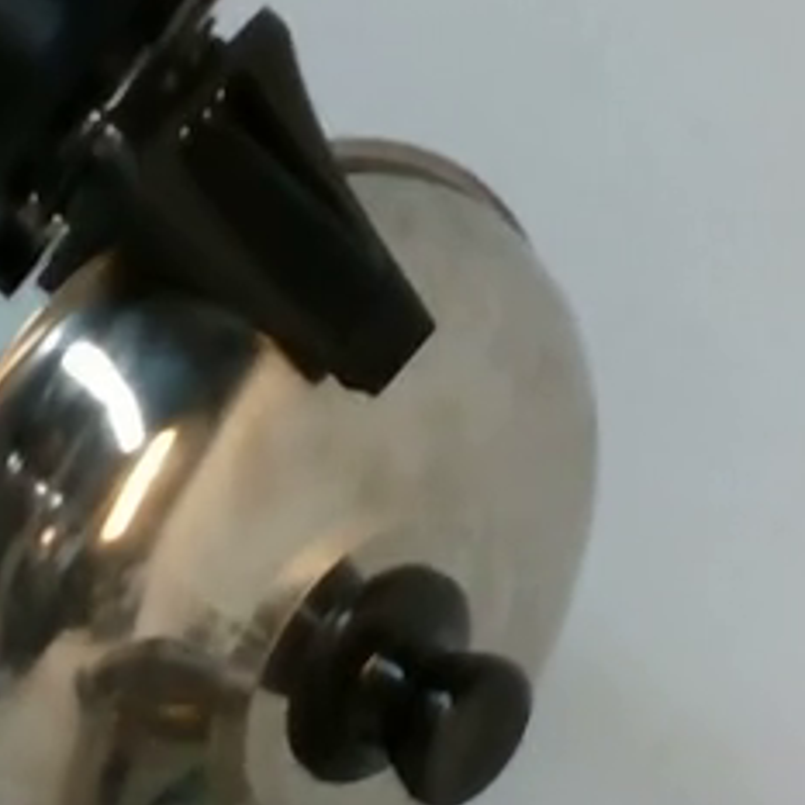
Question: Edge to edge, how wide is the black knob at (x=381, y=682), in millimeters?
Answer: About 54 mm, judging by the image.

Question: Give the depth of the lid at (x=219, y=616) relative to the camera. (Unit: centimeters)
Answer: Approximately 41.2 cm.

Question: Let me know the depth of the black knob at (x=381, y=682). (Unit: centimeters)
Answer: Depth: 42.6 cm.

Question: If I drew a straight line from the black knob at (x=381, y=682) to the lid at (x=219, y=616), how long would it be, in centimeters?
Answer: Roughly 3.9 cm in a straight line.

